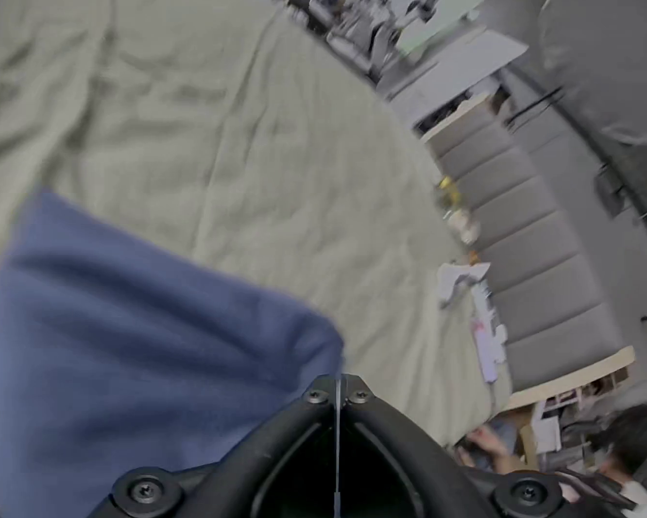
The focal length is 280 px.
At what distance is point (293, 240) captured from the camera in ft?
0.874

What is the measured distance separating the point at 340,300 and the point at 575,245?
0.808 m

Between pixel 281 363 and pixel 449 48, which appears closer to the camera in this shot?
pixel 281 363

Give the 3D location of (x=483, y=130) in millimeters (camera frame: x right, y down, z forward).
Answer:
(658, -535, 939)

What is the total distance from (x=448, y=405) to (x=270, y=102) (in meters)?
0.515

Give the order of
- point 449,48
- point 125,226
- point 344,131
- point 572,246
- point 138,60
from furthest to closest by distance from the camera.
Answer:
point 449,48 → point 572,246 → point 344,131 → point 138,60 → point 125,226

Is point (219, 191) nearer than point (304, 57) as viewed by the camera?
Yes

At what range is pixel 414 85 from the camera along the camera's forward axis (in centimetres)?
288.9

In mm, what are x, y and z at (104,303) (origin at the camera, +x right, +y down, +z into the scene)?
(-122, 25, 121)

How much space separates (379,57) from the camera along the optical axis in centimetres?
236.0

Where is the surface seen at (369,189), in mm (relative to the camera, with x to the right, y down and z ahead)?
(78, -119, 460)

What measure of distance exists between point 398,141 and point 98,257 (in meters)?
0.863

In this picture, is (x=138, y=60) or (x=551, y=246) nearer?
(x=138, y=60)

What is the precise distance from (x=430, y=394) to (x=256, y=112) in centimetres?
43.7

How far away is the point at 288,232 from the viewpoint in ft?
0.873

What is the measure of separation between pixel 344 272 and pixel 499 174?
88.0 centimetres

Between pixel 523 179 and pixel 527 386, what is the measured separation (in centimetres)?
68.4

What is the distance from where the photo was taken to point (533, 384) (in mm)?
585

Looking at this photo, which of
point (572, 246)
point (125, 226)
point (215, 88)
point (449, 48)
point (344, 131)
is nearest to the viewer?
point (125, 226)

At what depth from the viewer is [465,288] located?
0.668m

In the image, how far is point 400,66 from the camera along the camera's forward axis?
3328mm

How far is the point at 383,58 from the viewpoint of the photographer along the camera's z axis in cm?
240.5

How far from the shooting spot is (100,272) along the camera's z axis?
123 millimetres
